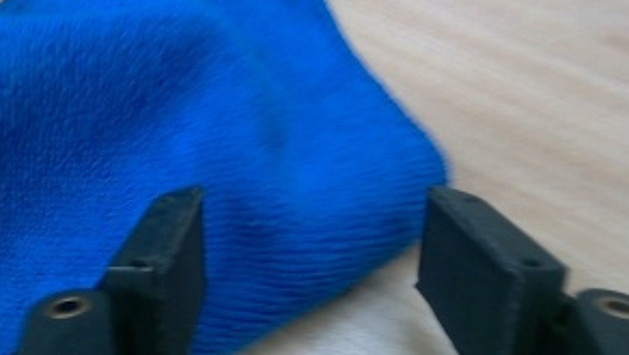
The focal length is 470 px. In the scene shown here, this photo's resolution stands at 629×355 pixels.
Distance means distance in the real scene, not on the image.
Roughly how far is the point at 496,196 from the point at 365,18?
92 millimetres

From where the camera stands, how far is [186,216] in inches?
3.28

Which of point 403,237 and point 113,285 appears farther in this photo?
point 403,237

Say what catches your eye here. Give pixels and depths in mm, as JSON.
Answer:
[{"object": "cloth", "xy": [119, 117], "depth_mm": 134}]

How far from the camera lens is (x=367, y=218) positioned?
0.350 ft

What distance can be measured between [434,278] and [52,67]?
11.3 centimetres

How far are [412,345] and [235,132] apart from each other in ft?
0.246

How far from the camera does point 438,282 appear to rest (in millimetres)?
93

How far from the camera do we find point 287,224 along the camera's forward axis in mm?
112

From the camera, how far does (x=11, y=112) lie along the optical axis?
4.88 inches

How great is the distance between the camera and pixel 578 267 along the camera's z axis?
13.1cm

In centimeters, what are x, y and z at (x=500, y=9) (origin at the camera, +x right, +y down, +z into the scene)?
(7.3, -6.6, 19.3)

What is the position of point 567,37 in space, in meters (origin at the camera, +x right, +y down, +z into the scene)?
(0.093, -0.052, 0.182)

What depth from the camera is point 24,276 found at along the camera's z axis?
113mm

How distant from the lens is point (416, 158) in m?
0.122

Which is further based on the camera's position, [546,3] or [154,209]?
[546,3]

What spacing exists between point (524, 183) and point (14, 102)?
0.150 metres

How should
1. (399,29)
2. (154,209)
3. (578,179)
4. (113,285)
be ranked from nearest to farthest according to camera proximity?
1. (113,285)
2. (154,209)
3. (578,179)
4. (399,29)
